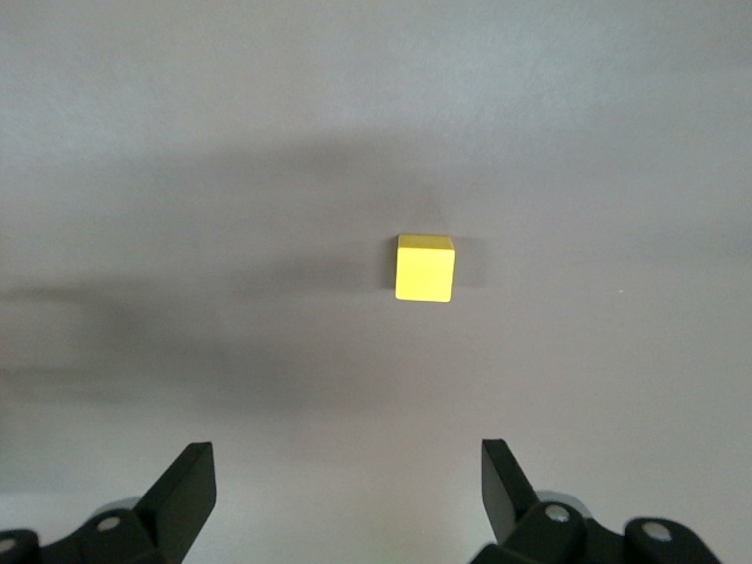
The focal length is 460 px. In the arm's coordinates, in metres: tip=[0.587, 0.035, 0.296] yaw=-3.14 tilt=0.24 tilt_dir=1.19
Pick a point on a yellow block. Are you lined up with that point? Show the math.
Yellow block: at (424, 255)
Spot straight below the gripper: (391, 245)
Gap right in the image ≈ 0.031 m
Gap up in the image ≈ 0.003 m
Image right, in the arm's axes = (cos(yaw), sin(yaw)) = (cos(-3.14), sin(-3.14)) = (-1.000, -0.002)
Image up, in the arm's axes = (-sin(yaw), cos(yaw)) = (0.002, -1.000)
Move = gap right × image right + gap up × image up = 0.031 × (-1.000, -0.002) + 0.003 × (0.002, -1.000) = (-0.031, -0.003) m
New position = tip + move = (0.587, 0.035) + (-0.031, -0.003) = (0.556, 0.032) m
Distance to move = √((-0.031)² + (-0.003)²) = 0.031 m
Lined up (within 0.02 m)? 0.031 ≥ 0.02, so no
